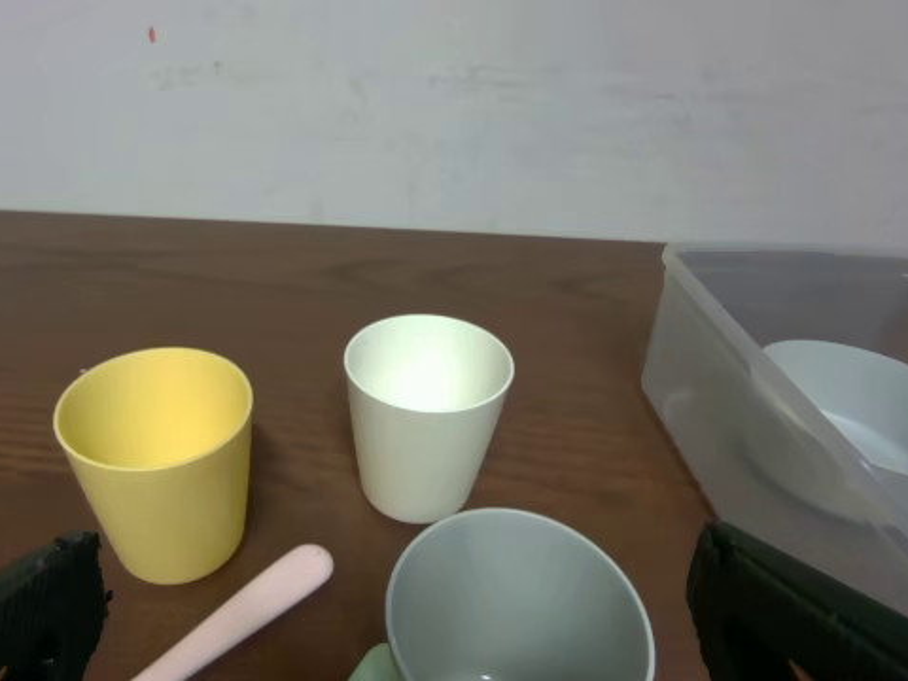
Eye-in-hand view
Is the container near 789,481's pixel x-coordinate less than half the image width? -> No.
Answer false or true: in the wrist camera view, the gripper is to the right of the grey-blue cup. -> False.
